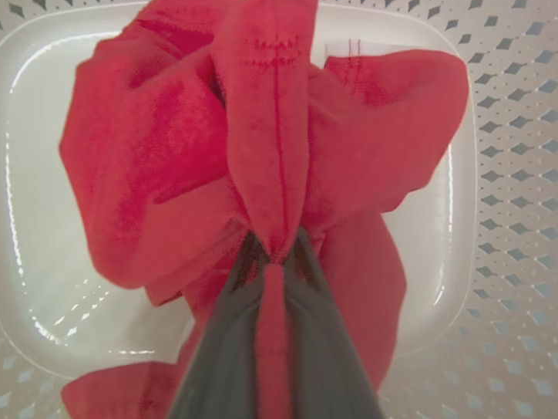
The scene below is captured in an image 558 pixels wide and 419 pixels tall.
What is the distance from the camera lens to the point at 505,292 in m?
0.183

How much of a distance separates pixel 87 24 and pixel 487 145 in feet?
0.710

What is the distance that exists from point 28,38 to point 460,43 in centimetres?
21.6

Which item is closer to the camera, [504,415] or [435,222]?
[504,415]

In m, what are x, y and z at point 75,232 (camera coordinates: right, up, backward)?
(-0.116, -0.013, -0.216)

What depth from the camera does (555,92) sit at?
0.153m

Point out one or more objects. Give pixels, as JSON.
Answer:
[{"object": "red garment", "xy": [156, 137]}]

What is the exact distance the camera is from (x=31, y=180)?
0.210 meters

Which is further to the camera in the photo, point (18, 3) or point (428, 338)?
point (428, 338)

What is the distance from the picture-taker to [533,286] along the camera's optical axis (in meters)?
0.168

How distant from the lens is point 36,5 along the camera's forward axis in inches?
6.91

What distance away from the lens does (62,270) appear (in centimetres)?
21.5

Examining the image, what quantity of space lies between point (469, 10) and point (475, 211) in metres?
0.101

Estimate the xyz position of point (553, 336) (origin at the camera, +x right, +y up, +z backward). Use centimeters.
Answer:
(11.4, -5.3, -15.3)

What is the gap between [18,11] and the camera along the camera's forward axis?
6.82 inches

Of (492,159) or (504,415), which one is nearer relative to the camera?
(504,415)

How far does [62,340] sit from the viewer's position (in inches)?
8.33

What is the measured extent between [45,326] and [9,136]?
0.106 meters
